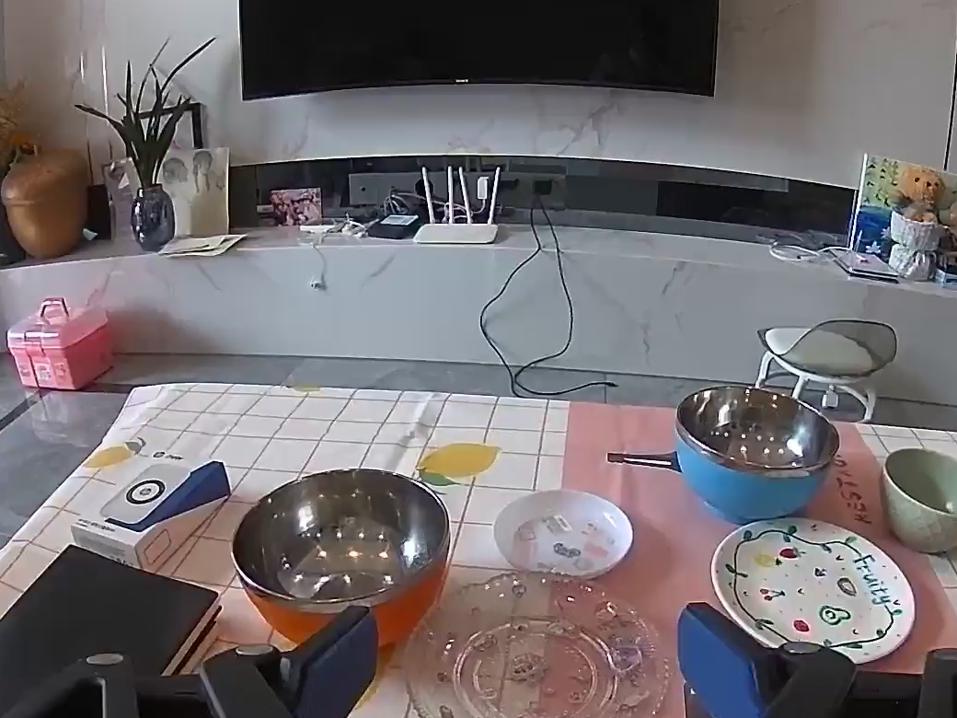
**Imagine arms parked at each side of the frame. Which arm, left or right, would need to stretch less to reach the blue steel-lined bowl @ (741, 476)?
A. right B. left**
A

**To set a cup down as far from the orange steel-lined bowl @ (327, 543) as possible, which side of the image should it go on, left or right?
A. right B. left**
A

